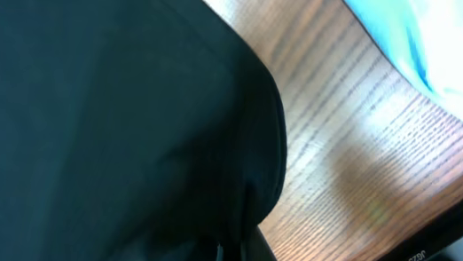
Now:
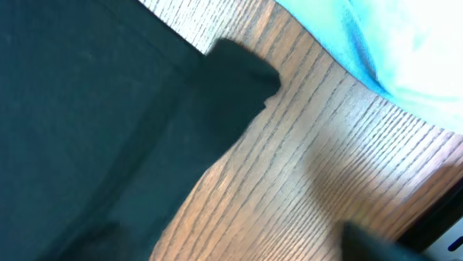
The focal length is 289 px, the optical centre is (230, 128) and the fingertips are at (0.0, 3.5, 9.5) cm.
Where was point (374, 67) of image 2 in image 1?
[424, 66]
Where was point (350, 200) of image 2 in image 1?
[375, 194]
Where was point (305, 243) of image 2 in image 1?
[324, 231]
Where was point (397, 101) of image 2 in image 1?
[440, 101]
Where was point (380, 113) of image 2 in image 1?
[419, 111]
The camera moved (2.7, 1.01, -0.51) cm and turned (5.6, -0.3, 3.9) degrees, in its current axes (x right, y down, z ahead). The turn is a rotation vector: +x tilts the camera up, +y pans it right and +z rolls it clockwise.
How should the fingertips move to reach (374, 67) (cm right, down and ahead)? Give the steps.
Same point in image 1: (424, 66)
Lens distortion: small
With the camera's turn undone = (424, 66) rotated by (-5.6, 0.3, -3.9) degrees = (419, 82)
Parallax in x = 419 - 374 = 45 px
Pixels from centre = 419 - 230 = 189 px
Depth = (focal length * move right - pixels from centre * move ahead) / parallax = (289 * 2.7 - 189 * (-0.51)) / 45 = (780.3 - (-96.39)) / 45 = 876.69 / 45 = 19.5 cm
Right of the camera = (x - centre x) * depth / focal length = (374 - 230) * 19.5 / 289 = 9.7 cm
Down from the camera = (y - centre y) * depth / focal length = (67 - 128) * 19.5 / 289 = -4.1 cm
Offset = (right, down, depth) - fingertips = (9.7, -4.1, 19.5) - (0.0, 3.5, 9.5) = (9.7, -7.6, 10.0) cm
Between the fingers? no
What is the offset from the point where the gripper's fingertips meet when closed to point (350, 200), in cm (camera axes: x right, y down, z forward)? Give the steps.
Same point in image 1: (375, 194)
Lens distortion: small
With the camera's turn undone = (375, 194) rotated by (-5.6, 0.3, -3.9) degrees = (386, 214)
Parallax in x = 386 - 350 = 36 px
Pixels from centre = 386 - 230 = 156 px
Depth = (focal length * move right - pixels from centre * move ahead) / parallax = (289 * 2.7 - 156 * (-0.51)) / 36 = (780.3 - (-79.56)) / 36 = 859.86 / 36 = 23.9 cm
Right of the camera = (x - centre x) * depth / focal length = (350 - 230) * 23.9 / 289 = 9.9 cm
Down from the camera = (y - centre y) * depth / focal length = (200 - 128) * 23.9 / 289 = 6.0 cm
Offset = (right, down, depth) - fingertips = (9.9, 6.0, 23.9) - (0.0, 3.5, 9.5) = (9.9, 2.5, 14.4) cm
Between the fingers? no
